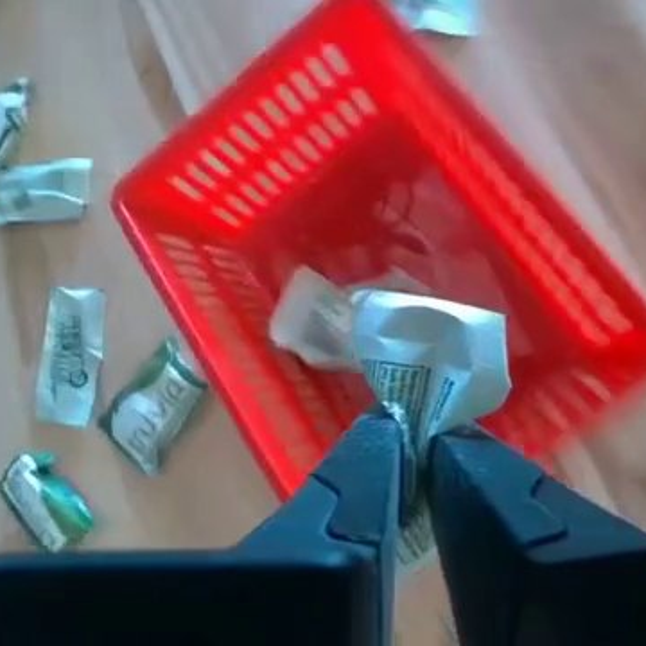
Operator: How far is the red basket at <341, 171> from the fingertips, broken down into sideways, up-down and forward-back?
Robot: Left 0.018 m, up 0.031 m, forward 0.150 m
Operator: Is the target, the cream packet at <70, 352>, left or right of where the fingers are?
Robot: Left
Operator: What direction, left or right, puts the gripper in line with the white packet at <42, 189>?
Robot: Left
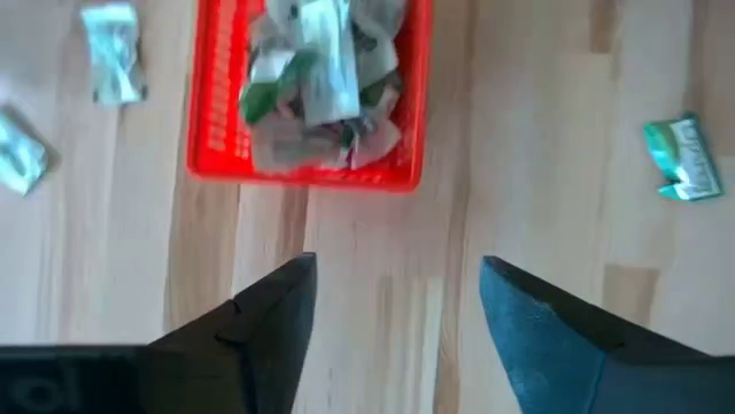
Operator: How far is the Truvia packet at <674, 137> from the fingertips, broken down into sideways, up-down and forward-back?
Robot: Right 0.163 m, up 0.023 m, forward 0.116 m
